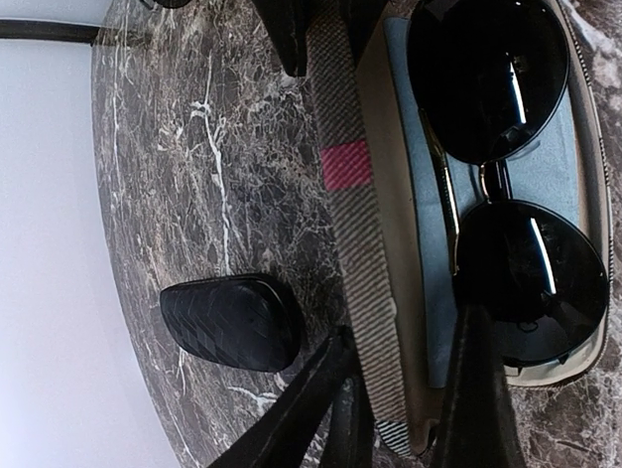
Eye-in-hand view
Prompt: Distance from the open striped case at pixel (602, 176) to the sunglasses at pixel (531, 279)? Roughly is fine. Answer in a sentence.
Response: From the sunglasses at pixel (531, 279) to the open striped case at pixel (602, 176) it is 5 cm.

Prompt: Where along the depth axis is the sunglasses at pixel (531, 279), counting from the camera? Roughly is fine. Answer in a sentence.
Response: The sunglasses at pixel (531, 279) have a depth from the camera of 9 cm.

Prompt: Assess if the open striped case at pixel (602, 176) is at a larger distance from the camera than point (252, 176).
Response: no

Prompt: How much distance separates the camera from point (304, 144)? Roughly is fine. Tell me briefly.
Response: Point (304, 144) appears at a camera distance of 18 cm.

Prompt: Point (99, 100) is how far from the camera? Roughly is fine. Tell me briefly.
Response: Point (99, 100) lies at roughly 47 cm from the camera.

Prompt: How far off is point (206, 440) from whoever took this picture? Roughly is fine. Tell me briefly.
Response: In camera coordinates, point (206, 440) has a depth of 35 cm.

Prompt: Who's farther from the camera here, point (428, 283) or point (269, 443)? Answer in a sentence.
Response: Measured from the camera, the farther of point (428, 283) and point (269, 443) is point (428, 283).

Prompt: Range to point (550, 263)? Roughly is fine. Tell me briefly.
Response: The range from the camera to point (550, 263) is 9 cm.

